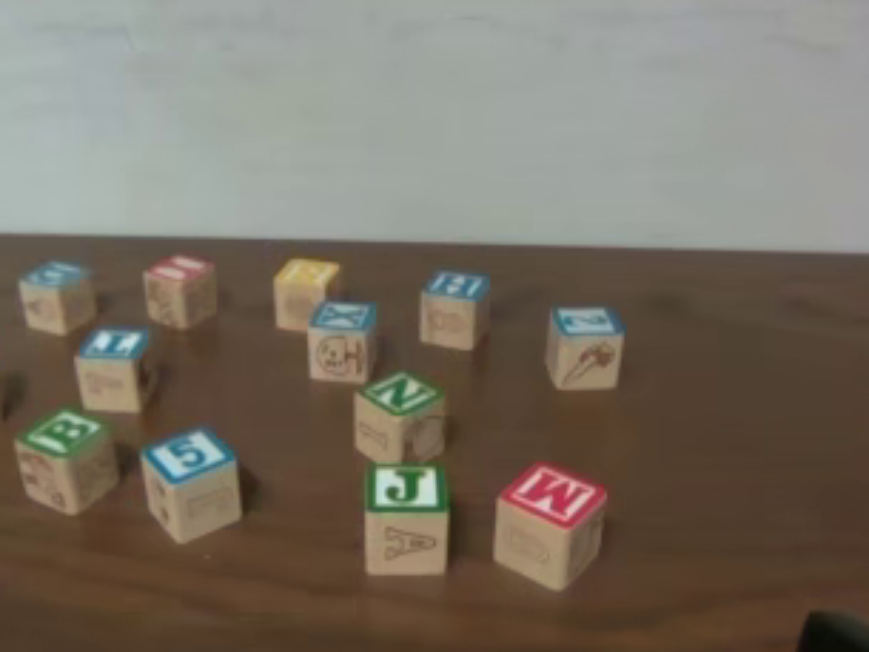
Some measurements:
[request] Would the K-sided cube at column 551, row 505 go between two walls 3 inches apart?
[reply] Yes.
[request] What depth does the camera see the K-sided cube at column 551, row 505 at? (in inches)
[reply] Approx. 13.2 inches.
